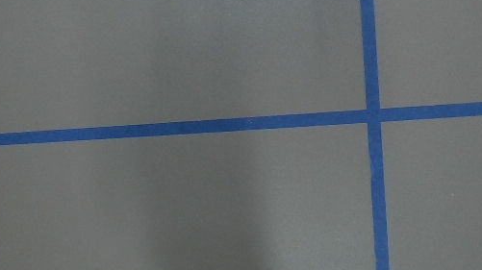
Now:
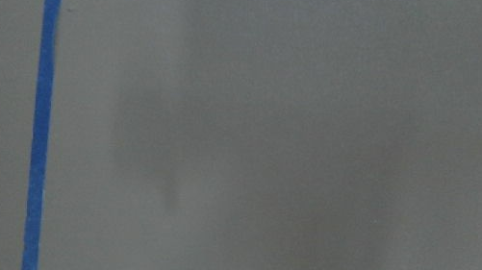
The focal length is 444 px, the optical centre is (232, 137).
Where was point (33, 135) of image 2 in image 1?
out of view
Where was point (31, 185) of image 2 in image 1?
out of view
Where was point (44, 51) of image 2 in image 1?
out of view
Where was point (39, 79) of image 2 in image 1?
out of view
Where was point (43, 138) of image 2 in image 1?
out of view
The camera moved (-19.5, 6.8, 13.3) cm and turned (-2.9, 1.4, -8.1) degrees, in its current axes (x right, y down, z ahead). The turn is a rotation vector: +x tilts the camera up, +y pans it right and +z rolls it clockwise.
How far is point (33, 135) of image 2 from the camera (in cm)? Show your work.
In image 1: out of view, so can't triangulate
Estimated depth ≈ 24.7 cm
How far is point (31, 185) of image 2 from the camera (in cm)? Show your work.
In image 1: out of view, so can't triangulate
Estimated depth ≈ 24.9 cm
